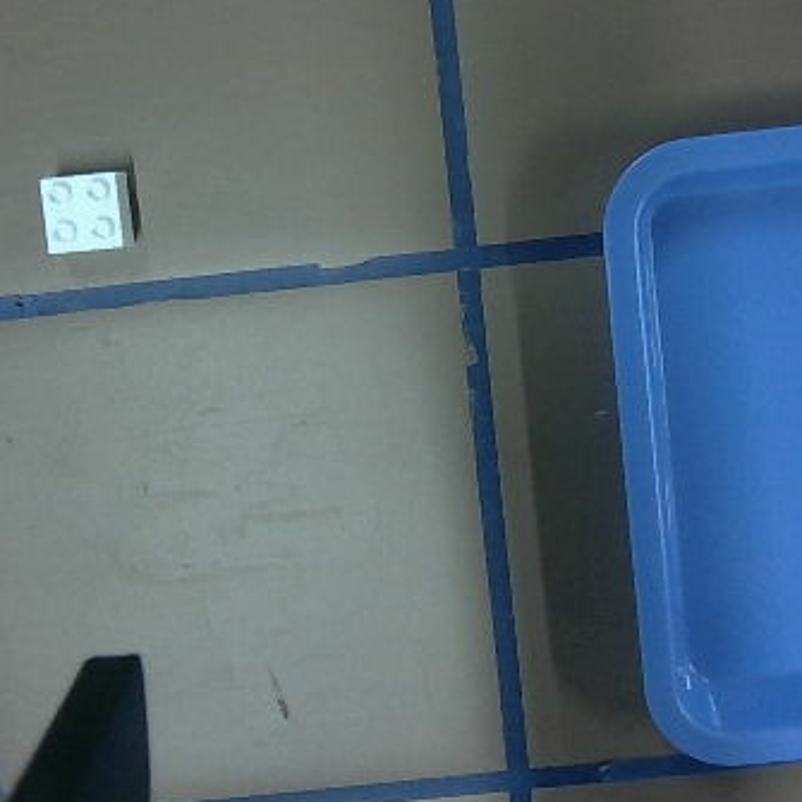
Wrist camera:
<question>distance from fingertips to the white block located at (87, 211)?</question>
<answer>34.4 centimetres</answer>
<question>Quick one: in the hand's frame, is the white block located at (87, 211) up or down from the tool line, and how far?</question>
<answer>up by 4.9 centimetres</answer>
